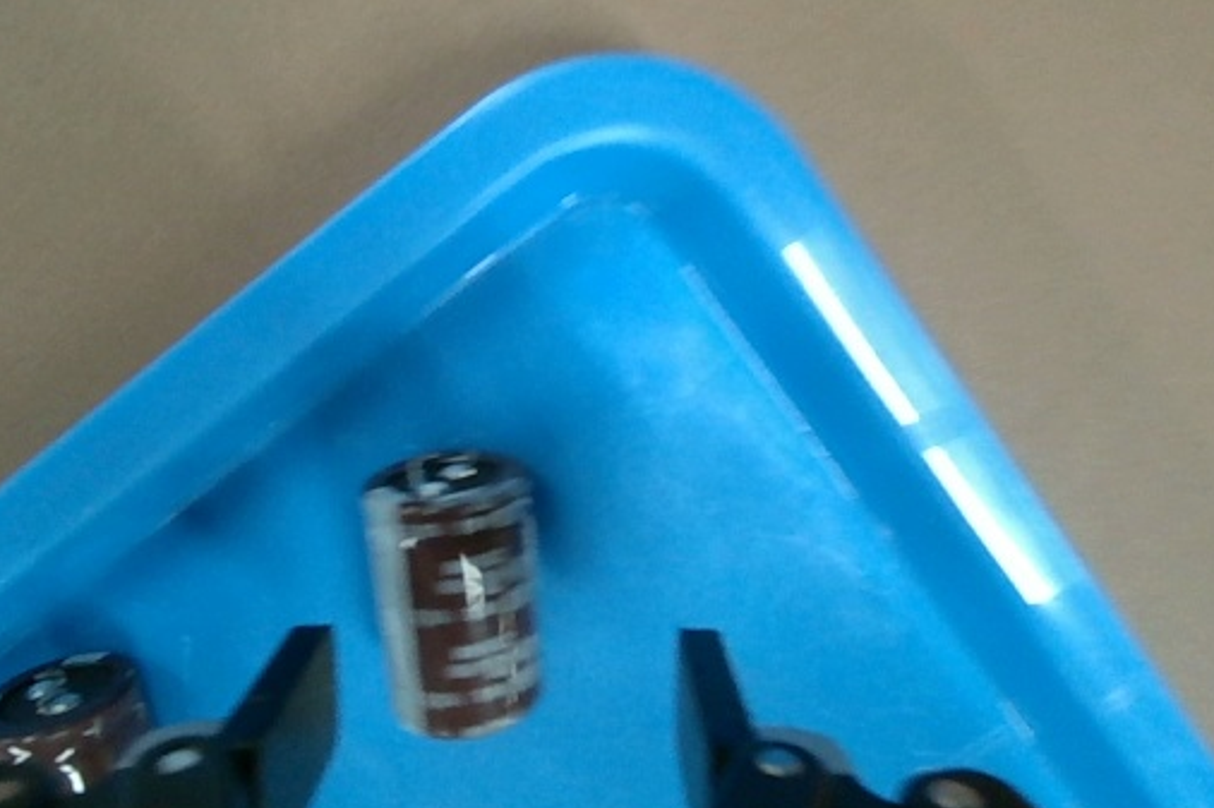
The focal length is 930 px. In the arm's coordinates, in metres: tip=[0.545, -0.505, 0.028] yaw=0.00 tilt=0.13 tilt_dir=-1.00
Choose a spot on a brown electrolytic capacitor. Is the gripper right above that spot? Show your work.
Brown electrolytic capacitor: pixel (459, 593)
Going straight down, the gripper lands at: (503, 667)
Gap right in the image ≈ -0.007 m
Gap up in the image ≈ 0.016 m
Image right, in the arm's axes = (cos(yaw), sin(yaw)) = (cos(0.00), sin(0.00)) = (1.000, 0.000)
Image up, in the arm's axes = (-sin(yaw), cos(yaw)) = (0.000, 1.000)
Move = gap right · image right + gap up · image up = -0.007 · (1.000, 0.000) + 0.016 · (0.000, 1.000) = (-0.007, 0.016) m
Goal = tip + move = (0.545, -0.505) + (-0.007, 0.016) = (0.538, -0.489) m
Distance to move = √((-0.007)² + 0.016²) = 0.017 m
Lined up (within 0.02 m)? 0.017 < 0.02, so yes
